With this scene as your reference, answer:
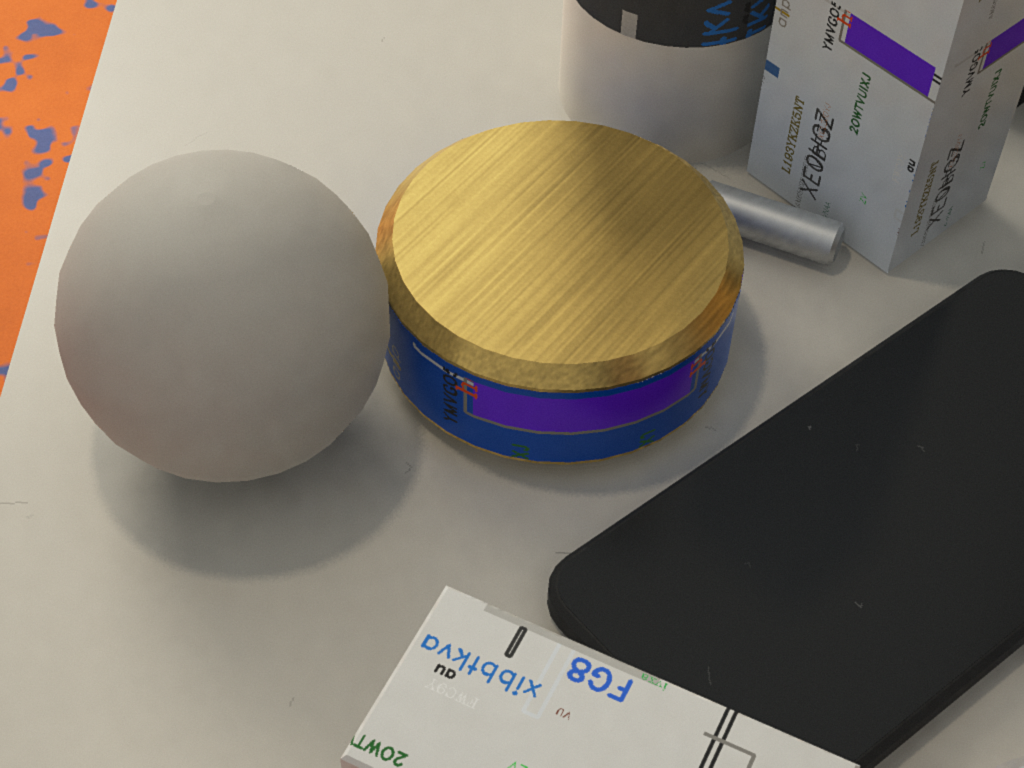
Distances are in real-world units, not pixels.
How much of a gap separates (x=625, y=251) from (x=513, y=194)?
0.102ft

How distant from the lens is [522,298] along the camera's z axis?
38.1 cm

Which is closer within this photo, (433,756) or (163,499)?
(433,756)

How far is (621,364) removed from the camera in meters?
0.37

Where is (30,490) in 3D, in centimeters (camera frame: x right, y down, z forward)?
(-10.9, 2.4, 38.8)

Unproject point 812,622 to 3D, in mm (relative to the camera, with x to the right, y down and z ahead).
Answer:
(63, 50, 361)

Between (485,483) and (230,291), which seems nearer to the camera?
(230,291)

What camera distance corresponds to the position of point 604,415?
378 millimetres

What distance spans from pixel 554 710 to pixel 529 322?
107 mm

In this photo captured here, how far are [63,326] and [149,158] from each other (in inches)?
4.42

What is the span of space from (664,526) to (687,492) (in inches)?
0.42

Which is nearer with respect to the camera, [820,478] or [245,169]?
[245,169]

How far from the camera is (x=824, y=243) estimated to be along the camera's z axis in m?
0.43

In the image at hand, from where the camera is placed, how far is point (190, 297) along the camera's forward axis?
1.111 feet

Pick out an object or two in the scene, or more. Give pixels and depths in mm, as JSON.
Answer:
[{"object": "can", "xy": [559, 290], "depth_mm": 383}]

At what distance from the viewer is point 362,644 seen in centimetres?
36.5

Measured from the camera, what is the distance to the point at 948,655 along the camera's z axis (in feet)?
1.17

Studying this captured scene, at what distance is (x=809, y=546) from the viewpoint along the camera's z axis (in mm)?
373
